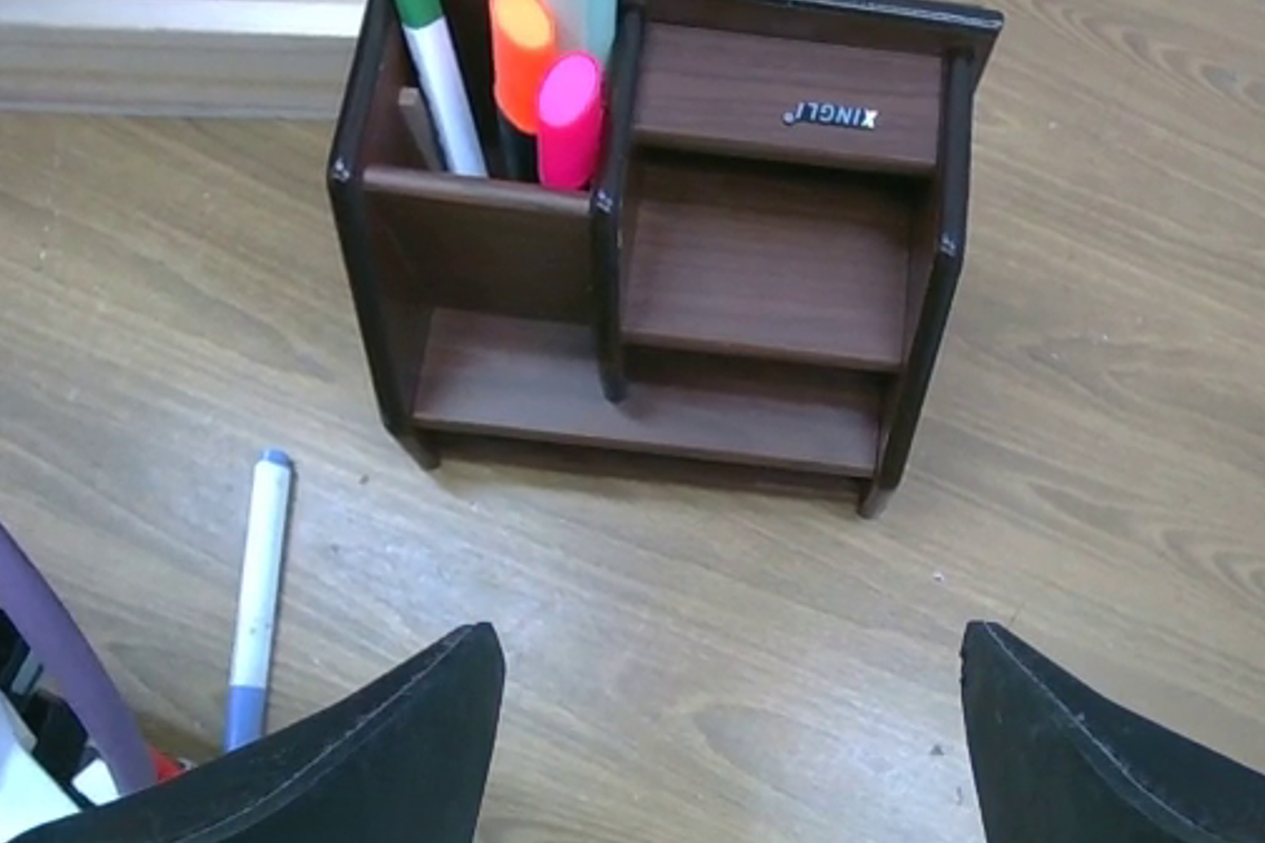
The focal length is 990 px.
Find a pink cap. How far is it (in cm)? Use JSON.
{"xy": [573, 86], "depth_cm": 26.9}
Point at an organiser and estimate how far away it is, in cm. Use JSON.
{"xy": [736, 304], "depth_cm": 32.8}
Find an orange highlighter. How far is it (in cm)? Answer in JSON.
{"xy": [523, 23], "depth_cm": 27.3}
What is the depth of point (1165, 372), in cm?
43.0
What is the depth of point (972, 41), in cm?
30.2
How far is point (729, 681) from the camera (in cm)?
37.9
